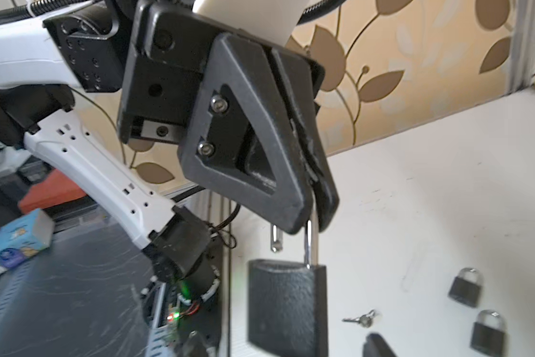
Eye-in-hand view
> To swap the places of the dark padlock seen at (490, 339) and the key seen at (365, 318), which way in the image must the dark padlock move, left or right?
left
> If the two objects switched spots, which would shift left in the camera's view, the key seen at (365, 318) or the dark padlock?
the dark padlock
